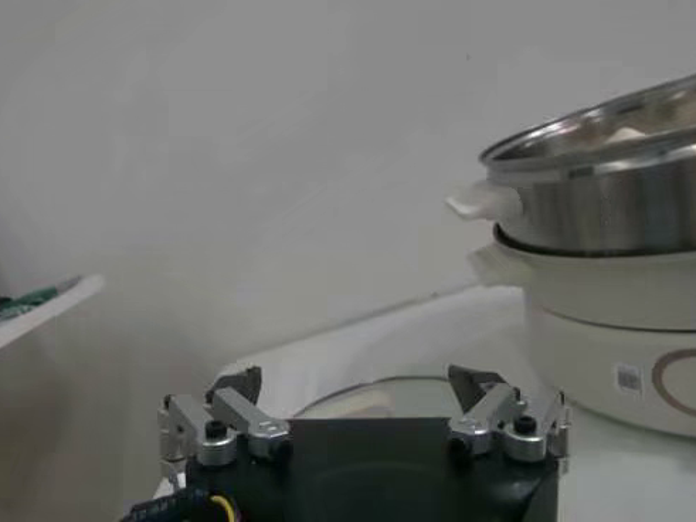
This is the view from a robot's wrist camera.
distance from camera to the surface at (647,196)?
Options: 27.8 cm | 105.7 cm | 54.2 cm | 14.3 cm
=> 27.8 cm
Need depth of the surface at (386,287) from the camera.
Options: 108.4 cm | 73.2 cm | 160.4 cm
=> 73.2 cm
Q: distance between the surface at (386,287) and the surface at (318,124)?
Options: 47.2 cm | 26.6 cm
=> 26.6 cm
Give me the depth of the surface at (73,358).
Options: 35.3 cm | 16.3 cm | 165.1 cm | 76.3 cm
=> 76.3 cm
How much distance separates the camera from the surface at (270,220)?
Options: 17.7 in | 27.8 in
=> 27.8 in
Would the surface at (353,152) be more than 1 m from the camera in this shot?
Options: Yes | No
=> No
